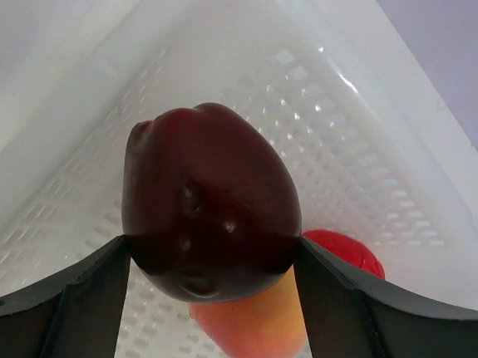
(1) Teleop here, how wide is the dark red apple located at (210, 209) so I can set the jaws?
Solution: roughly 6.8 centimeters
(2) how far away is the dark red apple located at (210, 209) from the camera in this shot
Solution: roughly 10.8 centimeters
